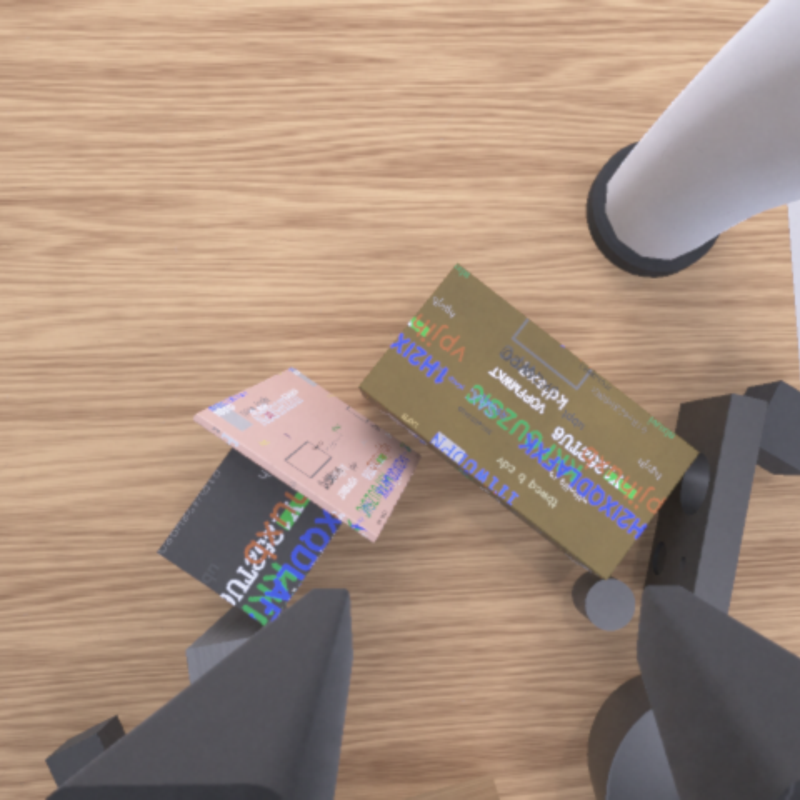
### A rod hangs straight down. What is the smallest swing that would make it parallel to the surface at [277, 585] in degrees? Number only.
90

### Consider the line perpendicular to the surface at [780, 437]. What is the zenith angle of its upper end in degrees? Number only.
0

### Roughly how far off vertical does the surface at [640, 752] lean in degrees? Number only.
90

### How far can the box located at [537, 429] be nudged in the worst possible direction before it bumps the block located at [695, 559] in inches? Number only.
0.3

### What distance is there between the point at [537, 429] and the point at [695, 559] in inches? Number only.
4.5

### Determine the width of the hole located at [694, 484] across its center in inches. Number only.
1.5

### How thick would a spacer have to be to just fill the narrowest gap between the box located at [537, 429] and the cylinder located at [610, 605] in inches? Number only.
0.3

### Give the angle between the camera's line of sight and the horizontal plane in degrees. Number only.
85

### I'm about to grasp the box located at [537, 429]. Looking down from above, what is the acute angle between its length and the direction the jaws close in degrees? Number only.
38

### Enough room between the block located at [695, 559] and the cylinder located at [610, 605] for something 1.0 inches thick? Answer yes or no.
no

